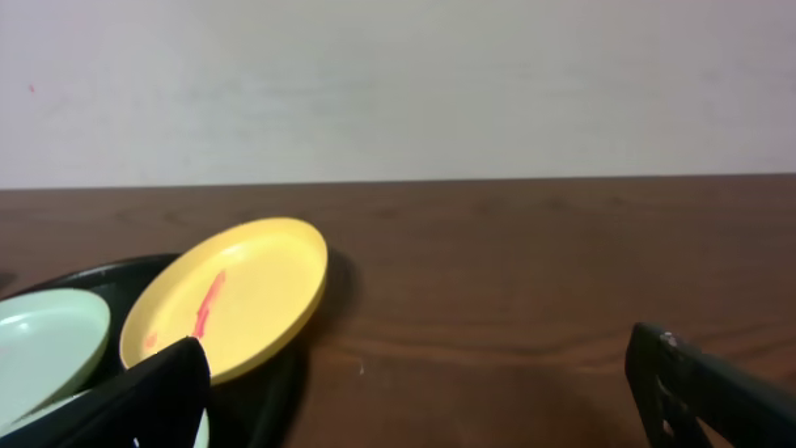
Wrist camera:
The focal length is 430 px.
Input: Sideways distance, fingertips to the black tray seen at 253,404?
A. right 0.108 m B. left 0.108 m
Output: B
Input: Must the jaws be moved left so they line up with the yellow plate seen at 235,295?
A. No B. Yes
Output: B
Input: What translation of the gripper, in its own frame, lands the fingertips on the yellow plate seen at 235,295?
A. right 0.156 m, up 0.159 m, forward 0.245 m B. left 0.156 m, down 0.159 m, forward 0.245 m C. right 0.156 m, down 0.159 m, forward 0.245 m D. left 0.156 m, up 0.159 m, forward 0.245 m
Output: B
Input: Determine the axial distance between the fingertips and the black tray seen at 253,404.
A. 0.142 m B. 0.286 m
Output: A
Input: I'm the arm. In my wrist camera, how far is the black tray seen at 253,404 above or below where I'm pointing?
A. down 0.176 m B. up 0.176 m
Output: A
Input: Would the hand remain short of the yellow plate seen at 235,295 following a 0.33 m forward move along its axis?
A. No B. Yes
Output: A
